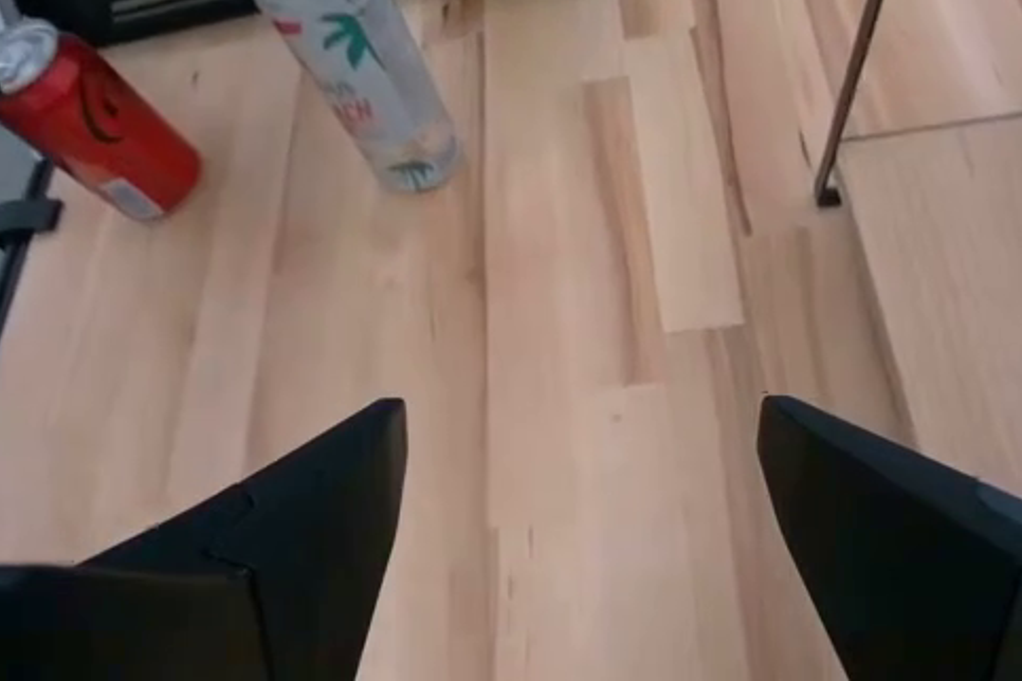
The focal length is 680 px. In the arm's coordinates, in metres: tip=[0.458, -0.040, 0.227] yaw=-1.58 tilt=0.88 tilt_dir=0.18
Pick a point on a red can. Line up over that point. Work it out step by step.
Red can: pixel (68, 106)
Going straight down, the gripper lands at: (661, 583)
Error right in the picture: about -0.304 m
Error up in the picture: about 0.245 m
Picture right, in the arm's axes = (cos(yaw), sin(yaw)) = (cos(-1.58), sin(-1.58)) = (-0.009, -1.000)
Picture up, in the arm's axes = (-sin(yaw), cos(yaw)) = (1.000, -0.009)
Move = error right * picture right + error up * picture up = -0.304 * (-0.009, -1.000) + 0.245 * (1.000, -0.009) = (0.248, 0.302) m
Goal = tip + move = (0.458, -0.040) + (0.248, 0.302) = (0.706, 0.262) m
Distance to move = sqrt(0.248^2 + 0.302^2) = 0.391 m
Lined up before moving (within 0.02 m)? 0.391 >= 0.02, so no
